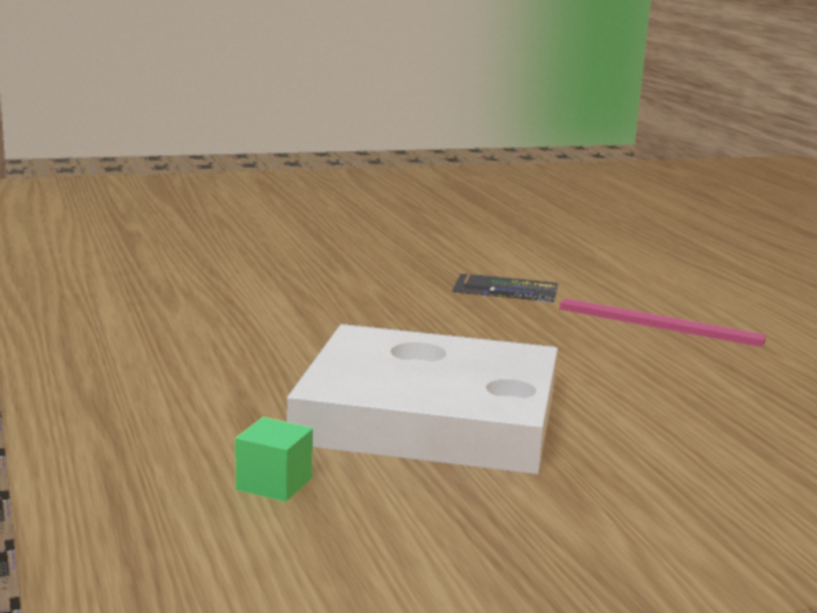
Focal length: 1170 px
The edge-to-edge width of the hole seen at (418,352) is 36 mm.
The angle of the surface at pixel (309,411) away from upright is 0 deg.
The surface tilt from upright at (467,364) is 90 deg.
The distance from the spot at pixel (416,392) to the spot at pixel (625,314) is 287 mm.
